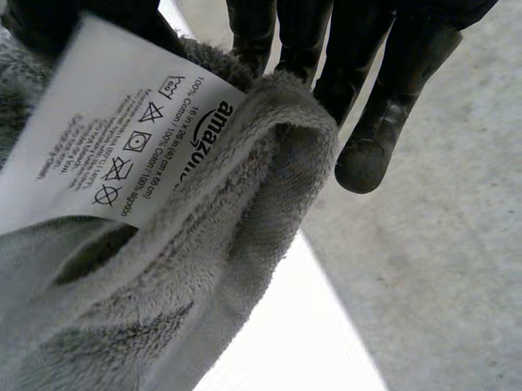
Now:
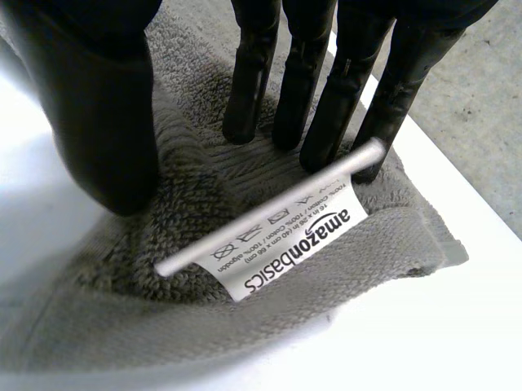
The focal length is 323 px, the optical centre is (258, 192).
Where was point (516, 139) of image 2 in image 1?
[349, 231]
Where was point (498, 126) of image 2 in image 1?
[339, 218]
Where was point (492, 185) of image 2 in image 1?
[331, 263]
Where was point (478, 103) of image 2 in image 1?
[327, 197]
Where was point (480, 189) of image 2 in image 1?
[323, 264]
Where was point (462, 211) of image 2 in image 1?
[291, 286]
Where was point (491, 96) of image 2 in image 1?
[336, 193]
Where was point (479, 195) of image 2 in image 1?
[319, 270]
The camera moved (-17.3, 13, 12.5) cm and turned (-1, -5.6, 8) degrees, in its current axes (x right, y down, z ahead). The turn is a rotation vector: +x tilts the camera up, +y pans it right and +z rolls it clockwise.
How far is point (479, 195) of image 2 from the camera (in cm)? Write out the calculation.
Match in image 1: (319, 270)
Lens distortion: small
Corrected for the turn = (319, 270) rotated by (1, 5.6, -8) degrees = (362, 254)
Parallax in x = 362 - 479 = -117 px
Pixels from centre = 362 - 258 = 104 px
Depth = (focal length * move right - pixels from centre * move ahead) / parallax = (323 * (-17.3) - 104 * 12.5) / (-117) = (-5587.9 - 1300) / (-117) = -6887.9 / (-117) = 58.9 cm
